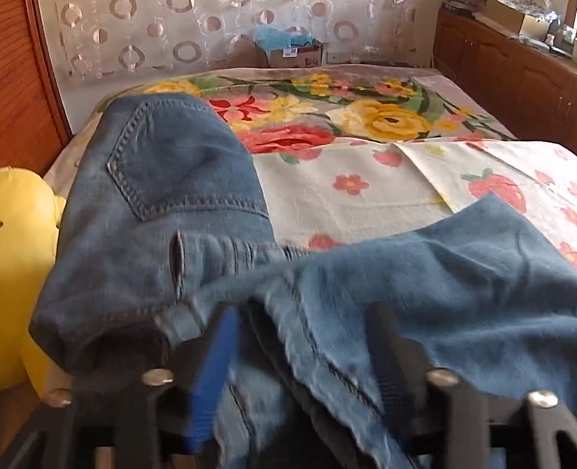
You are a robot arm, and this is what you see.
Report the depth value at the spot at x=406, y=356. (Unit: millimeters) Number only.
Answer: 84
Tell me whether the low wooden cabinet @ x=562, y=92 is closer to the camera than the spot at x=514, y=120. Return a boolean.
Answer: True
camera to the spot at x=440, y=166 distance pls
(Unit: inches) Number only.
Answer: 13.9
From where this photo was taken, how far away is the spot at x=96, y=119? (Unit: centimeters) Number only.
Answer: 97.1
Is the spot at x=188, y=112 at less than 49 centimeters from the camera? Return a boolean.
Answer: True
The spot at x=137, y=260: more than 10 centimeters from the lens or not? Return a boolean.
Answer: True
